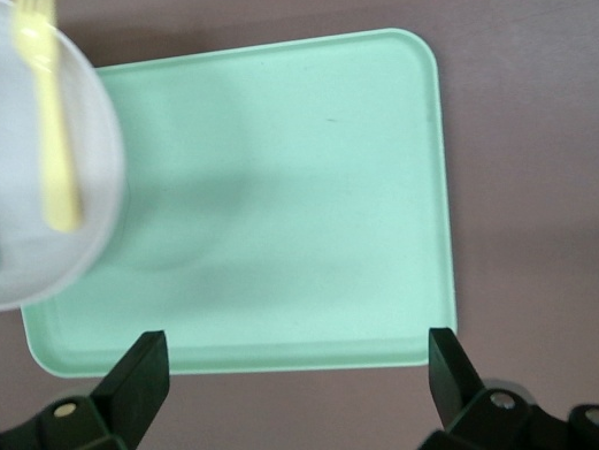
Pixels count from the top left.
**Question:** Check whether the fork located at (58, 153) sits less than 20 centimeters away from the jaw tips.
A. No B. Yes
**Answer:** A.

**Question:** What is the separation between the fingertips and the tray located at (281, 239)?
A. 12.8 centimeters B. 30.3 centimeters C. 19.7 centimeters
**Answer:** C.

**Question:** How far should I advance the hand so its fingertips are level with the plate located at (40, 259)?
A. 17.8 centimeters B. 37.7 centimeters C. 4.0 centimeters D. 8.4 centimeters
**Answer:** A.

**Question:** How should I move, left or right, to get my gripper in line with the plate located at (40, 259)?
A. left B. right
**Answer:** A.

